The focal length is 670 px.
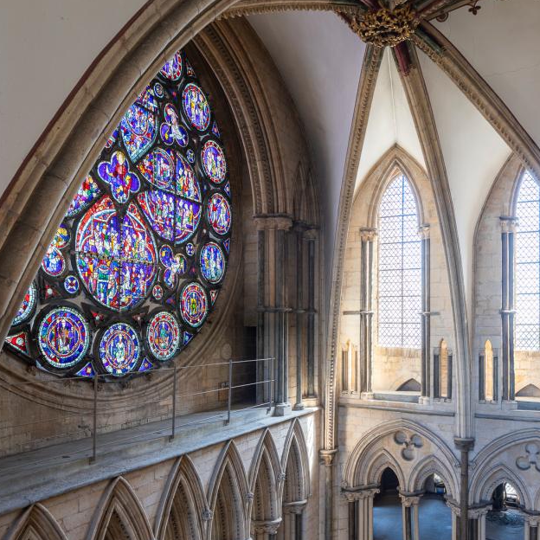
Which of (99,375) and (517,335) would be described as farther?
(517,335)

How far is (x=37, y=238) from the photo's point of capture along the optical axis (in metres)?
3.69

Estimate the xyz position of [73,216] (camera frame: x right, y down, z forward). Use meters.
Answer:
(-2.04, -0.55, 6.94)

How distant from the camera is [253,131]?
904 cm

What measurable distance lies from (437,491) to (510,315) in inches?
245

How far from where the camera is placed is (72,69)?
3.68 m

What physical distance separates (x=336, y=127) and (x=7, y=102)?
6.48 metres

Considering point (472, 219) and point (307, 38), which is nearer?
point (307, 38)

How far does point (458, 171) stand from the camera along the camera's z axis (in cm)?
966

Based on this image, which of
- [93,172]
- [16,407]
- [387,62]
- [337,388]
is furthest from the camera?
[337,388]

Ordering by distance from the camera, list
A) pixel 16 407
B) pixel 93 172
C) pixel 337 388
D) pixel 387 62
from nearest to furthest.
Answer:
pixel 16 407 → pixel 93 172 → pixel 387 62 → pixel 337 388

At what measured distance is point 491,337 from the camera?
33.2 feet

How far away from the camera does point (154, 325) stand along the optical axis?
26.9ft

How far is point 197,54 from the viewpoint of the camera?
9142 mm

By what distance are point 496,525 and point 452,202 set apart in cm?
710

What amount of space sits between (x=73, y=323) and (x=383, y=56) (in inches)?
201

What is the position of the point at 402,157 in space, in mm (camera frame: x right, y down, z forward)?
(2111, -1795, 10611)

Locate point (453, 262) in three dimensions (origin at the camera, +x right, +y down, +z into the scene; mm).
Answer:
(2722, -109, 9880)

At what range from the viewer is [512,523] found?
1315 cm

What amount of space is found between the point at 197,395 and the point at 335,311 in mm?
2607

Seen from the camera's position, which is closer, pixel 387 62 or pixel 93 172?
pixel 93 172

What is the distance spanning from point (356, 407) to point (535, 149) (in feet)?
15.8

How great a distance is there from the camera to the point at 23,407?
621 centimetres
